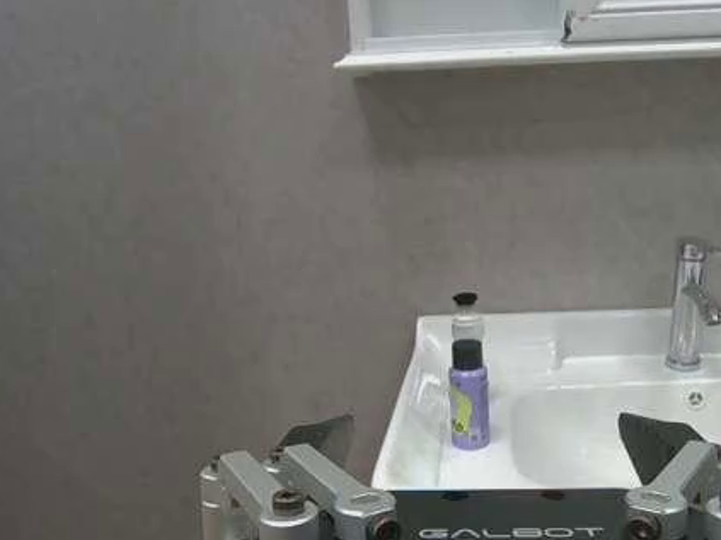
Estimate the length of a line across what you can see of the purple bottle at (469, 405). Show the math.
Actual size ~ 12.2 cm
Edge pixels: (469, 339), (469, 448)
Apparent size = 448 - 339 = 109 px
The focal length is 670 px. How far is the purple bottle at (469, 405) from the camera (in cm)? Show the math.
Distance = focal length * actual size / apparent size = 670 * 12.2 / 109 = 75.0 cm
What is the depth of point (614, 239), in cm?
99.2
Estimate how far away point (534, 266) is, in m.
1.009
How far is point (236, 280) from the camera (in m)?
1.040
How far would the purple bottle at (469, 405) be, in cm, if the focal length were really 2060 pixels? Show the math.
Distance = focal length * actual size / apparent size = 2060 * 12.2 / 109 = 230.6 cm
